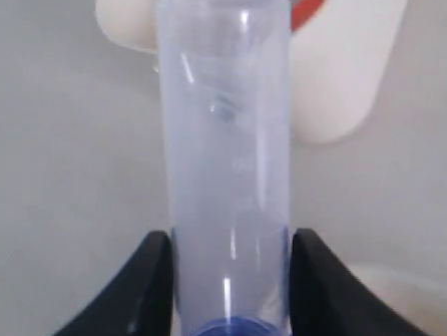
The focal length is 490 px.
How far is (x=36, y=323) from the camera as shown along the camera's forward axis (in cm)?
42.8

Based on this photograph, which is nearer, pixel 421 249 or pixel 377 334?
pixel 377 334

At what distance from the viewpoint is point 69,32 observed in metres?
0.568

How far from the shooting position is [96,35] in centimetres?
54.4

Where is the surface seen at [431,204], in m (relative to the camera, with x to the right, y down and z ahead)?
(0.134, 0.023, 0.322)

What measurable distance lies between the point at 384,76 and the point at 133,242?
241 mm

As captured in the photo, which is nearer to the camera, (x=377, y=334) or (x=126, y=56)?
(x=377, y=334)

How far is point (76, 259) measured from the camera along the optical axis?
43.5 centimetres

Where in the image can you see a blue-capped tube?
(228, 115)

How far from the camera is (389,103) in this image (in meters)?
0.360

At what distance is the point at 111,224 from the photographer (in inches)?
17.06

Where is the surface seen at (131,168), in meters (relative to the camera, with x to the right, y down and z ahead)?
(-0.083, 0.000, 0.448)

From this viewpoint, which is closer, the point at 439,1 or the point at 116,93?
the point at 439,1

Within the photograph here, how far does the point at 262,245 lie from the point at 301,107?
21.6 centimetres

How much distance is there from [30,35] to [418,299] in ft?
1.707

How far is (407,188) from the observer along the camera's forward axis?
33.2 cm

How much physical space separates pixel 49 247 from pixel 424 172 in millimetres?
323

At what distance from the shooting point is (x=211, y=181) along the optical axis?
0.338 feet
